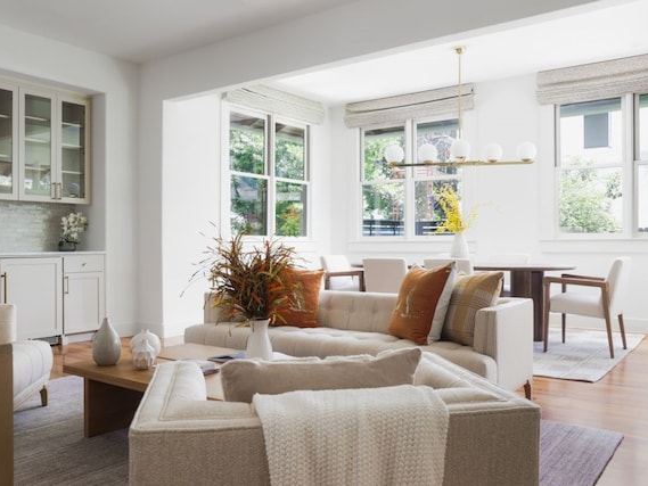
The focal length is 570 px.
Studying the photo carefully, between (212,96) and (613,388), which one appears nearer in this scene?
(613,388)

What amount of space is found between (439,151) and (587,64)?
74.9 inches

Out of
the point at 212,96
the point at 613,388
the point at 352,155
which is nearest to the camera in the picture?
the point at 613,388

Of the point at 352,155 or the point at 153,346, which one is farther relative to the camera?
the point at 352,155

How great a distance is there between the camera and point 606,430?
2849 mm

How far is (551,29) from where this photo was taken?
5002mm

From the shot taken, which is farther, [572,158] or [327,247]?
[327,247]

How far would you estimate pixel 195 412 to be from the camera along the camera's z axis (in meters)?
1.04

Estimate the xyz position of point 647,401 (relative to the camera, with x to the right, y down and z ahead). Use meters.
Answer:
(1.93, 0.94, 3.39)

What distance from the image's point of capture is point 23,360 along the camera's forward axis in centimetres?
277

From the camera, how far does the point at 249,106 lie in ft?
21.6

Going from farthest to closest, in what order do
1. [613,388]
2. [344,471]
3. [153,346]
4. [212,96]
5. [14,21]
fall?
[212,96], [14,21], [613,388], [153,346], [344,471]

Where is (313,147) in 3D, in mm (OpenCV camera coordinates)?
(-140, -1302, 7726)

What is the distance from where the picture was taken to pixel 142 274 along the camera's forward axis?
19.0 feet

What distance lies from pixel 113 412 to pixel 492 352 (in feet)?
6.29

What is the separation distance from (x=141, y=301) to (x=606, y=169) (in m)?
5.10

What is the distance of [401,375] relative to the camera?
1237mm

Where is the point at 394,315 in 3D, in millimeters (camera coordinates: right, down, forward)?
(420, 434, 3377)

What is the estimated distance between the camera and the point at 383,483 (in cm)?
101

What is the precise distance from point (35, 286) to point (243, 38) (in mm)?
2817

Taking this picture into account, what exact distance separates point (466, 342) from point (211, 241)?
12.1ft

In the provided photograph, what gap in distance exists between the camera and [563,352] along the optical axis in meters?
4.80

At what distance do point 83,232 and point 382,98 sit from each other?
4.06 meters
